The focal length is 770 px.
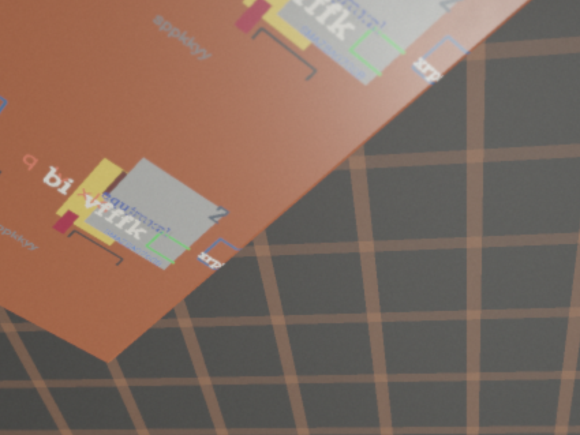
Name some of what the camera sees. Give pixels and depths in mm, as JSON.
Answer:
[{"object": "box", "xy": [161, 51], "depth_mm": 118}]

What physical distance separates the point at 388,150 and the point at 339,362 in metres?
0.068

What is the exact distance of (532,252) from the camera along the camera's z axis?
0.168m

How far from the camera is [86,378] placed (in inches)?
8.41

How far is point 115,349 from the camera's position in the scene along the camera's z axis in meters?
0.168

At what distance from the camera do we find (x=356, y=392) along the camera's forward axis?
8.14 inches

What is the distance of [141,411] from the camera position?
22.2cm

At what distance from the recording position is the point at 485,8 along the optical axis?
0.108 metres

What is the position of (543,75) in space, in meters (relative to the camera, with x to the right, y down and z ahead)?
(0.047, -0.026, 0.139)

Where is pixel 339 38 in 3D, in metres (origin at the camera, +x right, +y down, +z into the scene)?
(0.007, -0.027, 0.113)

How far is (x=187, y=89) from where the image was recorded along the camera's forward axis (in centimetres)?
12.2

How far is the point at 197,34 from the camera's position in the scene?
0.115 meters
